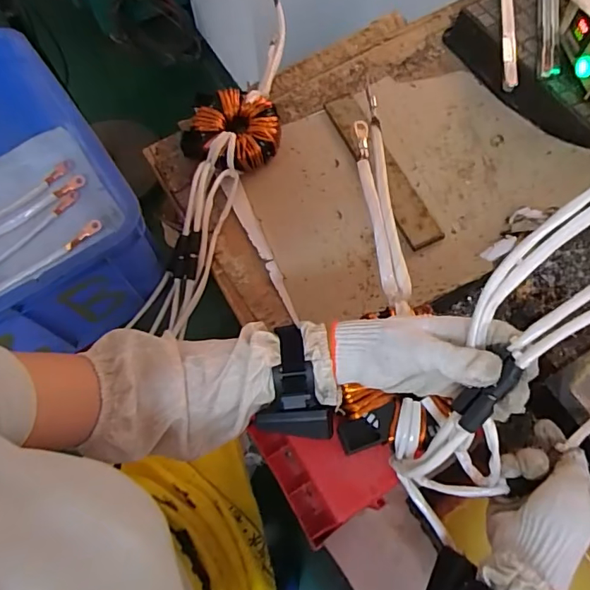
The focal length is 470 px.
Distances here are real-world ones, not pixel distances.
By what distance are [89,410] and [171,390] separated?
0.063 m

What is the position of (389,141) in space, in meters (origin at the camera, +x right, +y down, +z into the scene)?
(0.154, -0.249, 0.771)

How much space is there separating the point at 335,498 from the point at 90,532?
0.838 ft

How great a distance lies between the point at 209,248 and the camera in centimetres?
71.6

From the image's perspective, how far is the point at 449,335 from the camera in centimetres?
38.0

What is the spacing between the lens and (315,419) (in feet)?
1.416

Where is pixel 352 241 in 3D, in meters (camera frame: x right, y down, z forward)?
(0.087, -0.080, 0.715)

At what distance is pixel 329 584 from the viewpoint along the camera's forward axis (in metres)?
1.242

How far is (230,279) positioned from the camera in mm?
702

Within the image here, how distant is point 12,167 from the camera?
0.847 meters

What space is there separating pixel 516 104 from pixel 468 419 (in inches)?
24.42

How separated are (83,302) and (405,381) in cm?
46.0

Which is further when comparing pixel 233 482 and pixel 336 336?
pixel 233 482

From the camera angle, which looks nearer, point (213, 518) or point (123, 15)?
point (213, 518)

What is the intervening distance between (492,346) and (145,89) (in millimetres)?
2159

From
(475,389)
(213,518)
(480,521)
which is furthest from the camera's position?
(213,518)

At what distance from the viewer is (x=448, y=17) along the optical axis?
871 mm

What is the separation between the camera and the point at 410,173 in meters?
0.752

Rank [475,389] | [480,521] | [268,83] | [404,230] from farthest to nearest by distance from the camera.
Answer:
[268,83]
[404,230]
[480,521]
[475,389]

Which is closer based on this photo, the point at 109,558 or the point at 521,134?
the point at 109,558

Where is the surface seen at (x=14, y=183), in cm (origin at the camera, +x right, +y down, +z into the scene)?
(-50.2, -20.0, 85.0)

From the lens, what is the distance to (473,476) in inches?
17.05
